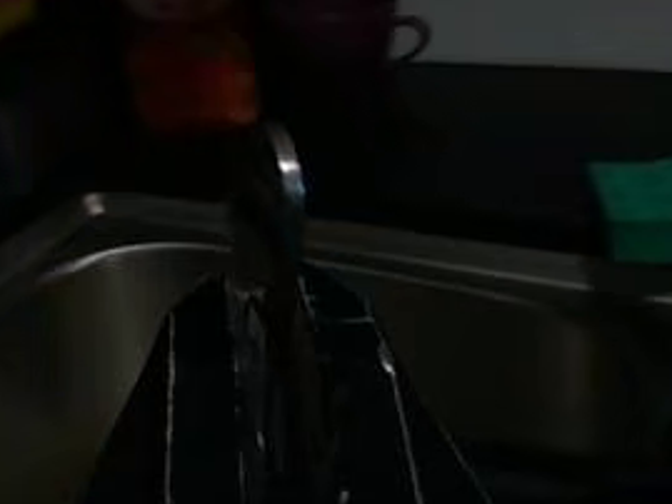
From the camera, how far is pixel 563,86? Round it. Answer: About 69 cm.
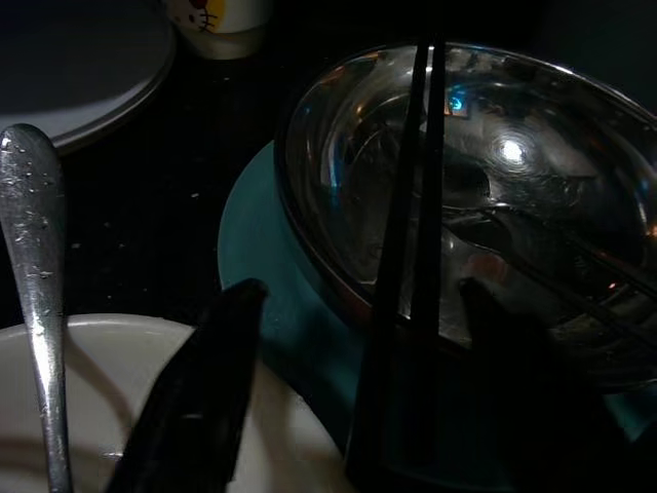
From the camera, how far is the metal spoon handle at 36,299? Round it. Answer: About 12 cm.
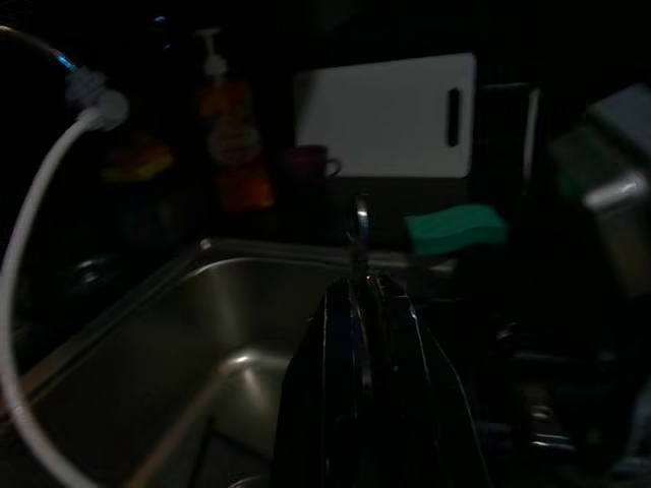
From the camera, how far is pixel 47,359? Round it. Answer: About 41 cm.
